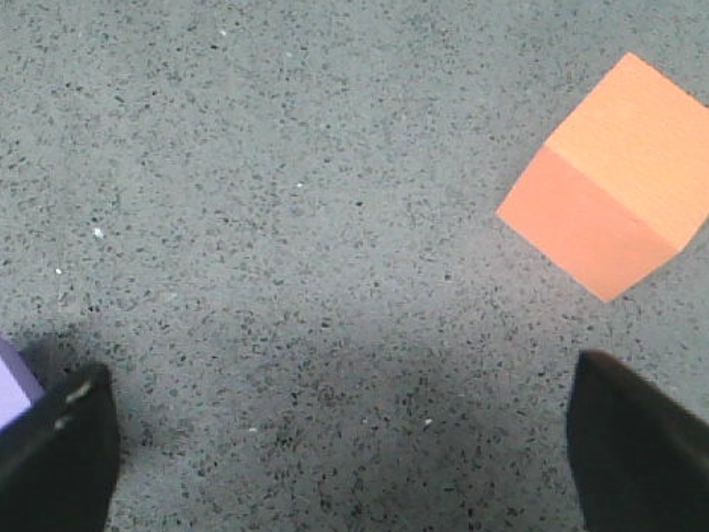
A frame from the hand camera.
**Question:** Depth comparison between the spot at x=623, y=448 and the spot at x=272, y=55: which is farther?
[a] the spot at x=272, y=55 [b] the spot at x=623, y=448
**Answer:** a

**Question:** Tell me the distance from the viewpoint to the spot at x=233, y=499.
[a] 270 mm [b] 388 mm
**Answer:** a

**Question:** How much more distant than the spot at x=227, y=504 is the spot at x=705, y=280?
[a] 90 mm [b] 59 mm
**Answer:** b

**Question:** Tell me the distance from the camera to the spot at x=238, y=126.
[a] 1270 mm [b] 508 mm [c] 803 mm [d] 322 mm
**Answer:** d

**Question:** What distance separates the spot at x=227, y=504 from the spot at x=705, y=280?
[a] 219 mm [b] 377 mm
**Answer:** a

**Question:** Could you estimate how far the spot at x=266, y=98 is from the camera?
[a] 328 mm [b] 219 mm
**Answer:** a

